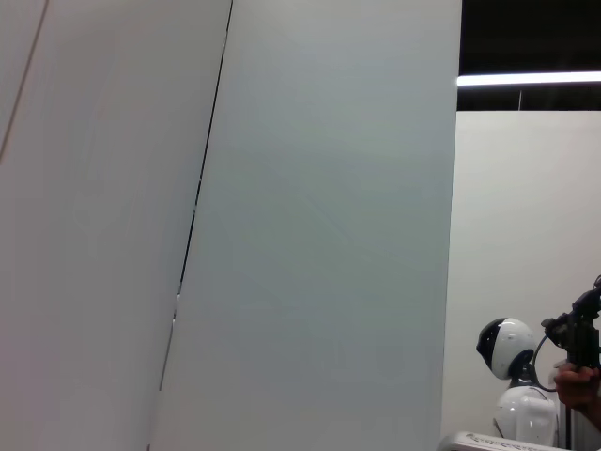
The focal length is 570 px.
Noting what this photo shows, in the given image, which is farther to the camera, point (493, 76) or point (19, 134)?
point (493, 76)

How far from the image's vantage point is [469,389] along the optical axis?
2.600 meters

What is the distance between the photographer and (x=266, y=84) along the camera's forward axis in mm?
950

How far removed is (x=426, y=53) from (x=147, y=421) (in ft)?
2.286

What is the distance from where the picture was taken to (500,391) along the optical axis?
2556 millimetres

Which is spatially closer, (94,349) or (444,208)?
(94,349)

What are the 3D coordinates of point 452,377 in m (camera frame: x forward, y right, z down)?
(2.624, 0.721, 0.680)

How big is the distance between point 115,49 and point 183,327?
402 millimetres

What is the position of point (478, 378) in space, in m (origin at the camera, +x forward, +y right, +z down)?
(2.600, 0.832, 0.677)

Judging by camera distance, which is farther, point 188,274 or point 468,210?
point 468,210

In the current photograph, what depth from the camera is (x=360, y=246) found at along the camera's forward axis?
84.1 cm

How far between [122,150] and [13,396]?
30.4cm

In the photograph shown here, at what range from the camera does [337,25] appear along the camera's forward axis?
0.957m

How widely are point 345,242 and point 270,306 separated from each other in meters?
0.145

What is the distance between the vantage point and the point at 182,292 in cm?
87.1

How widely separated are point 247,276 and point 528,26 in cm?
332.7

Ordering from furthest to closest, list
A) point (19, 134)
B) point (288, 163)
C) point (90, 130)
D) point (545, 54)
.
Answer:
point (545, 54)
point (288, 163)
point (90, 130)
point (19, 134)

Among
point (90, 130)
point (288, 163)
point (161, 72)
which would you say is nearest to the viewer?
point (90, 130)

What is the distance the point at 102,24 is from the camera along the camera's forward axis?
65.3 centimetres

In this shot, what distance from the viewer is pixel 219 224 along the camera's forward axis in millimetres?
893

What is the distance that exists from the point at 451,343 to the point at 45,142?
2.381 meters

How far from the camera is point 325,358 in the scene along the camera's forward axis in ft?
2.639

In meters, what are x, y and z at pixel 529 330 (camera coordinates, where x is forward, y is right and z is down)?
(2.030, 0.827, 0.360)
